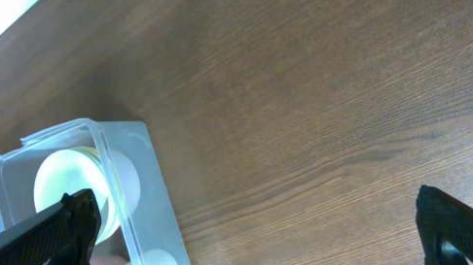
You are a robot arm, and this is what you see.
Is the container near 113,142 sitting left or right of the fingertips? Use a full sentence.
In this image, the container near 113,142 sits on the gripper's left.
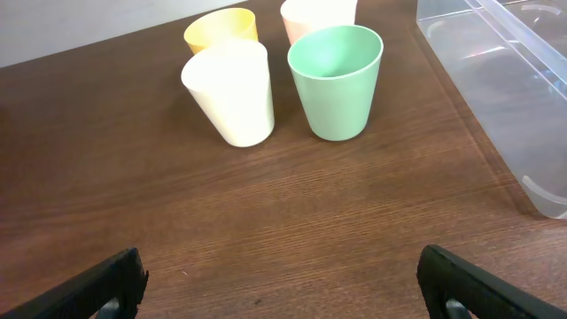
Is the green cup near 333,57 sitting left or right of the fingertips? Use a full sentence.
In this image, the green cup near 333,57 sits on the gripper's right.
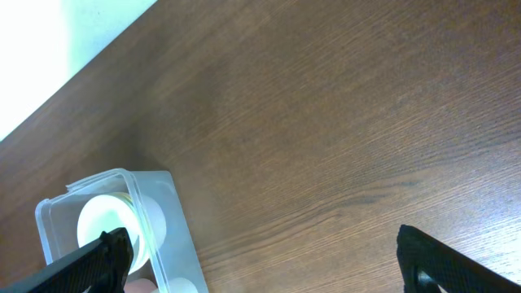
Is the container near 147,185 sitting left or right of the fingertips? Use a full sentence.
In this image, the container near 147,185 sits on the gripper's left.
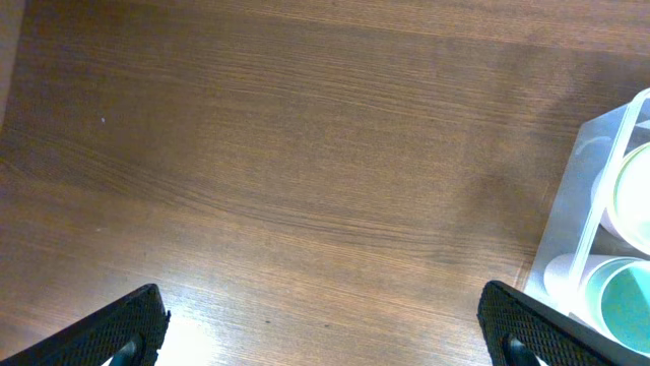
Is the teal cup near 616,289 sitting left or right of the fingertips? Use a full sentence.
In this image, the teal cup near 616,289 sits on the gripper's right.
